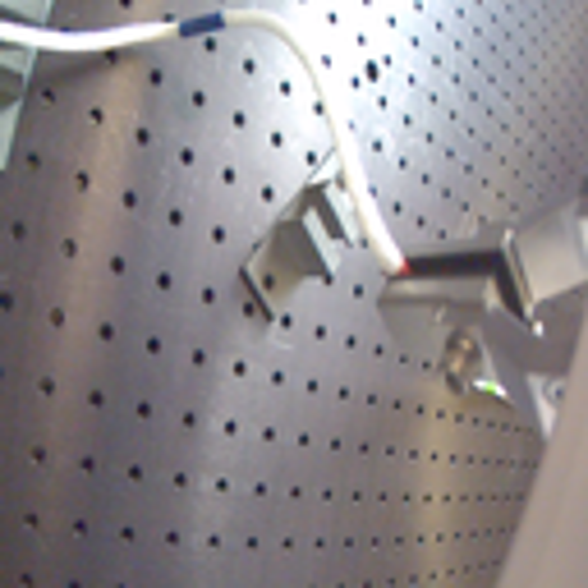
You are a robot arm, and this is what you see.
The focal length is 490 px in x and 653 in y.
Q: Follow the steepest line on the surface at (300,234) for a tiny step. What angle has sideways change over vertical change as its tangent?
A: 3°.
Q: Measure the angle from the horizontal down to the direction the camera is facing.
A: 56°.
